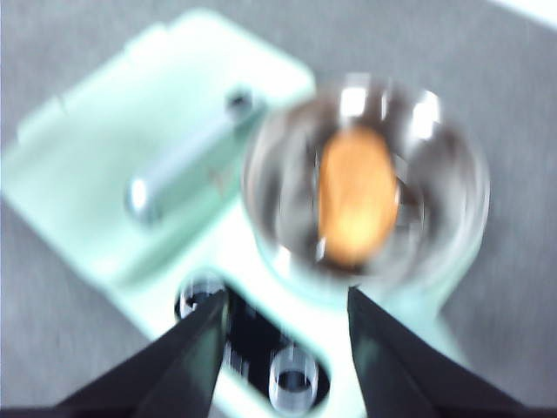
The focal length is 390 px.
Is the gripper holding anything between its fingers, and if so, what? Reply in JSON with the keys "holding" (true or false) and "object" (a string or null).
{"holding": false, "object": null}

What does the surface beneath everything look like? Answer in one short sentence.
It is a plain dark grey surface.

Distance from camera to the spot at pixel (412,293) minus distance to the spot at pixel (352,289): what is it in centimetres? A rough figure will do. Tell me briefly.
10 centimetres.

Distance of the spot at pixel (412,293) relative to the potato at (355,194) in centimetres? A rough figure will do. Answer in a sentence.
The distance is about 7 centimetres.

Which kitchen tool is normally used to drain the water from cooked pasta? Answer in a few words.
A colander

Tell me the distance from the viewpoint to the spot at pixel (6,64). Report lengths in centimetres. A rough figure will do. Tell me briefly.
About 49 centimetres.

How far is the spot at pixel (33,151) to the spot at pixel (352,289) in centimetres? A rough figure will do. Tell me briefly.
~32 centimetres

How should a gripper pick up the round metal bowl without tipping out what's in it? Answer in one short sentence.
Grip it firmly by the rim and lift it slowly, keeping it level.

